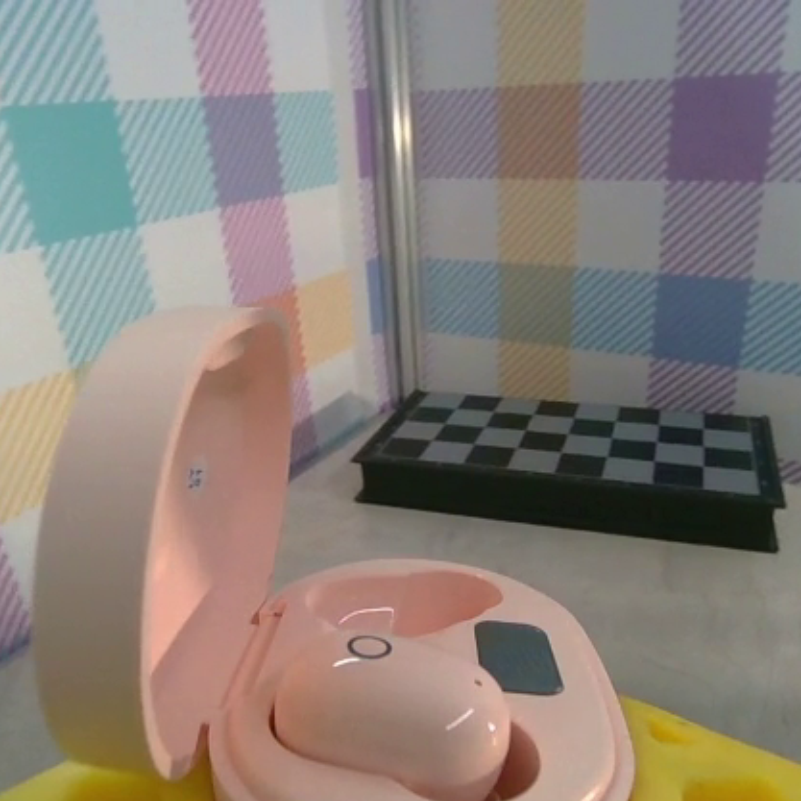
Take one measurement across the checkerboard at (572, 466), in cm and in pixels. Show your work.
True size ≈ 35.2 cm
Edges: (364, 448), (779, 485)
Apparent size = √((779 - 364)² + (485 - 448)²) = 417 px
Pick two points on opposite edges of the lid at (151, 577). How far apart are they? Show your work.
True size ≈ 3.9 cm
Edges: (119, 767), (198, 309)
Apparent size = √((198 - 119)² + (767 - 309)²) = 465 px
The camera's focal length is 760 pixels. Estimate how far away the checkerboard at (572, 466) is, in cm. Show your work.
Depth = focal length × true size / apparent size = 760 × 35.2 / 417 = 64.2 cm
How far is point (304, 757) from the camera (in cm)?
6.3
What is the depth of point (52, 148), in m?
0.511
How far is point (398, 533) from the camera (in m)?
0.640
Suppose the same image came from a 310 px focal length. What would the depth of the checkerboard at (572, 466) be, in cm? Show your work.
Depth = focal length × true size / apparent size = 310 × 35.2 / 417 = 26.2 cm
